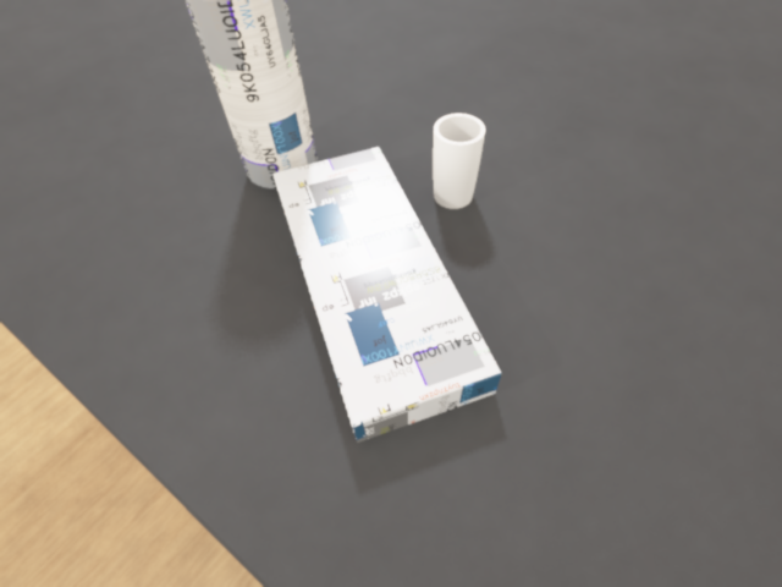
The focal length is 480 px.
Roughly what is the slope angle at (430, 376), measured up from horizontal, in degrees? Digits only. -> 0
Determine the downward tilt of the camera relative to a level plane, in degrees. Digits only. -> 54
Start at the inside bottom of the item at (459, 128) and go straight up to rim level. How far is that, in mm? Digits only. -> 49
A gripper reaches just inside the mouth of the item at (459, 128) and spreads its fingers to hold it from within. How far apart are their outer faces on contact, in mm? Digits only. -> 27
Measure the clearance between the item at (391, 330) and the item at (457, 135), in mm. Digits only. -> 25
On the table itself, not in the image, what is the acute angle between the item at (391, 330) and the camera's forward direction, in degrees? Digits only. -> 17
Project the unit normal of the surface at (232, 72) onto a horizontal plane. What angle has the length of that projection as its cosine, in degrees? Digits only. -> 0
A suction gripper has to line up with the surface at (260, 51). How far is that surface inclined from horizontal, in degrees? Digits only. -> 90
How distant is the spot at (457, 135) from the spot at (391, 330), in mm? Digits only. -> 147
